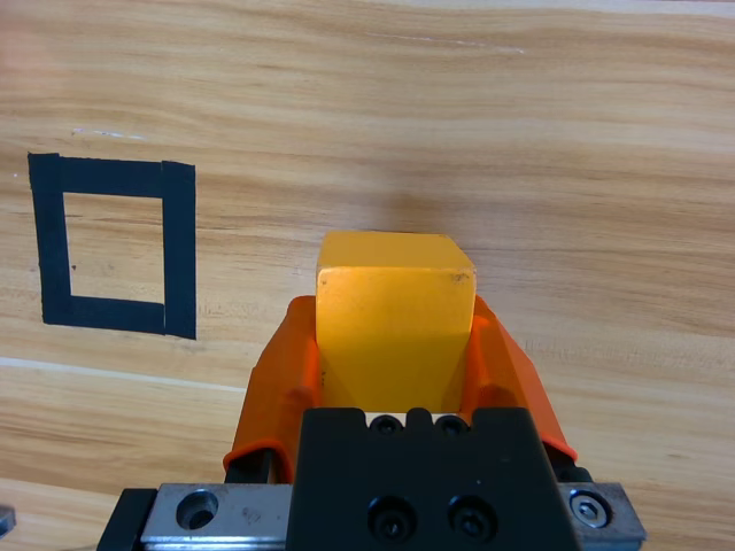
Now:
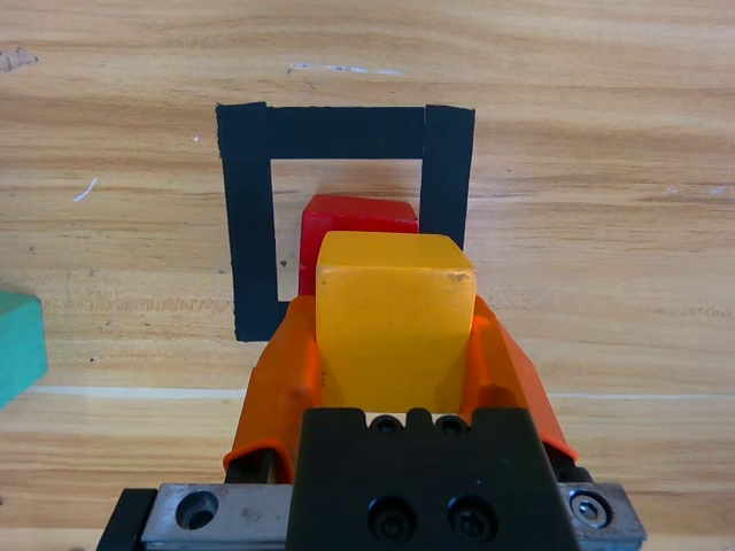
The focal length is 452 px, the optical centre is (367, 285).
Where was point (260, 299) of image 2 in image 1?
[59, 292]
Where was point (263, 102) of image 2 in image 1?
[57, 153]
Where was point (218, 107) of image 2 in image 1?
[29, 155]
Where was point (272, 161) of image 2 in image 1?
[64, 193]
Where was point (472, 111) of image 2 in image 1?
[193, 166]
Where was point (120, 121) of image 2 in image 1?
out of view
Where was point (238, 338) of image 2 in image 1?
[44, 321]
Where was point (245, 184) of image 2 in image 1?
[47, 208]
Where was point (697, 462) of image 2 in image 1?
hidden
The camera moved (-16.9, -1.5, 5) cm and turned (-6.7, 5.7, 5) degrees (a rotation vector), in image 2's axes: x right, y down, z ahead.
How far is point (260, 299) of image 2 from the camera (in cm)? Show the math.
Same point in image 1: (59, 292)
Lens distortion: small
Corrected for the turn = (59, 292) rotated by (6.7, -5.7, -5) degrees = (-13, 269)
Parallax in x = -13 − 260 = -273 px
Pixels from centre = -13 − 367 = -380 px
Depth = (focal length × move right − pixels from centre × move ahead) ÷ parallax = (452 × (-16.9) − (-380) × 5) ÷ (-273) = (-7638.8 − (-1900)) ÷ (-273) = -5738.8 ÷ (-273) = 21.0 cm
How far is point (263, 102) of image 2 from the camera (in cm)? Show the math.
Same point in image 1: (57, 153)
Lens distortion: small
Corrected for the turn = (57, 153) rotated by (6.7, -5.7, -5) degrees = (-44, 113)
Parallax in x = -44 − 263 = -307 px
Pixels from centre = -44 − 367 = -411 px
Depth = (focal length × move right − pixels from centre × move ahead) ÷ parallax = (452 × (-16.9) − (-411) × 5) ÷ (-307) = (-7638.8 − (-2055)) ÷ (-307) = -5583.8 ÷ (-307) = 18.2 cm
